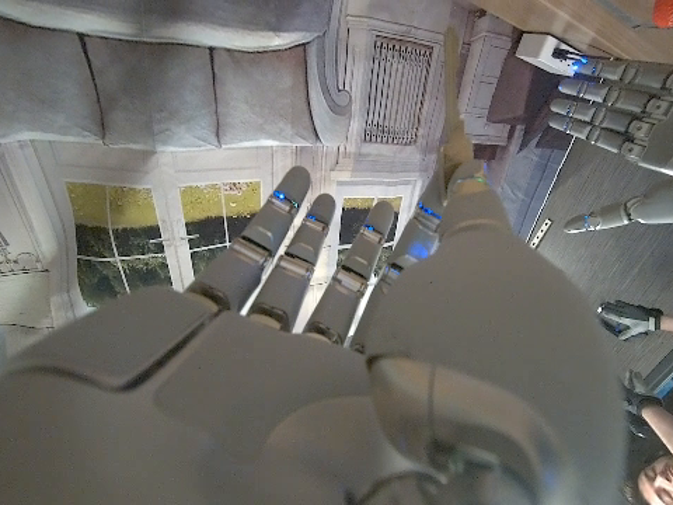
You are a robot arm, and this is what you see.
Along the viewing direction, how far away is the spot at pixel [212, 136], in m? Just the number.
0.593
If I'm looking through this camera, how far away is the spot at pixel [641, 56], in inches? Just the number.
22.5
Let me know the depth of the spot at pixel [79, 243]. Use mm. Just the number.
632
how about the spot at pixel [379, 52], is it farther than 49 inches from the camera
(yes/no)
No.
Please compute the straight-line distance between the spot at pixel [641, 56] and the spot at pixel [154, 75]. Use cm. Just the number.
89.9
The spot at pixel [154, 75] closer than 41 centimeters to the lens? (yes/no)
No.
